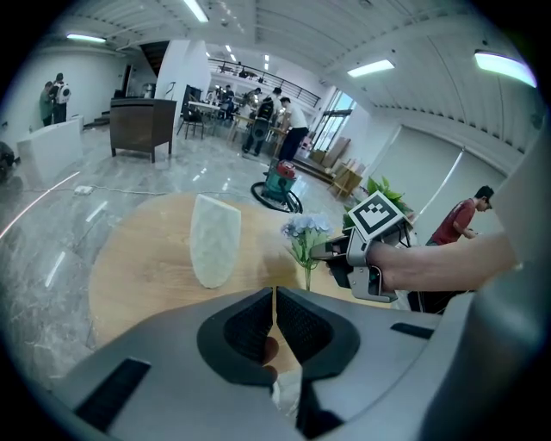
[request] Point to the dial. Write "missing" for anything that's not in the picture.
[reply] missing
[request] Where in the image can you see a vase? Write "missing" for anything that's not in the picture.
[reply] (x=213, y=240)
